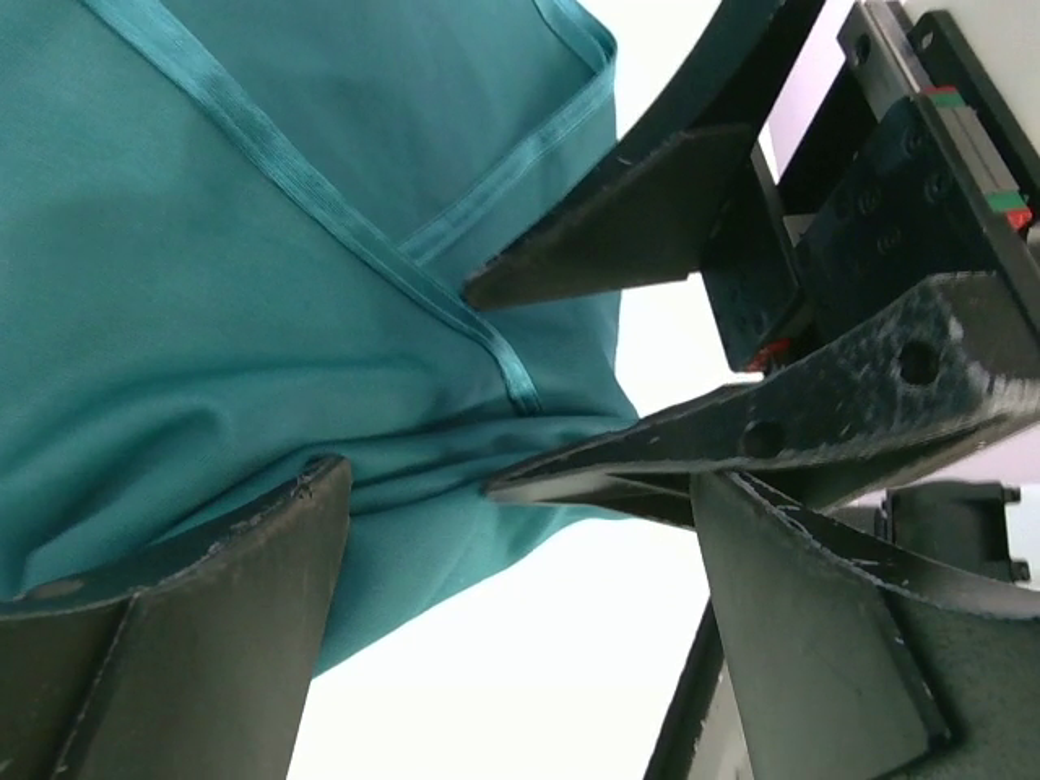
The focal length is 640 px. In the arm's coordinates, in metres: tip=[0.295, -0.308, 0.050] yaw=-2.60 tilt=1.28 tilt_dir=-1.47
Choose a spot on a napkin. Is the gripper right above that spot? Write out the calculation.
Napkin: at (197, 277)
Spot straight below the gripper: (397, 475)
Error right in the picture ~ -0.058 m
Error up in the picture ~ 0.040 m
Picture right, in the arm's axes = (cos(yaw), sin(yaw)) = (cos(-2.60), sin(-2.60)) = (-0.857, -0.516)
Picture up, in the arm's axes = (-sin(yaw), cos(yaw)) = (0.516, -0.857)
Move = error right * picture right + error up * picture up = -0.058 * (-0.857, -0.516) + 0.040 * (0.516, -0.857) = (0.070, -0.004) m
New position = tip + move = (0.295, -0.308) + (0.070, -0.004) = (0.365, -0.312) m
Length of the move = sqrt(0.070**2 + (-0.004)**2) = 0.070 m
Lined up (within 0.02 m)? 0.070 >= 0.02, so no
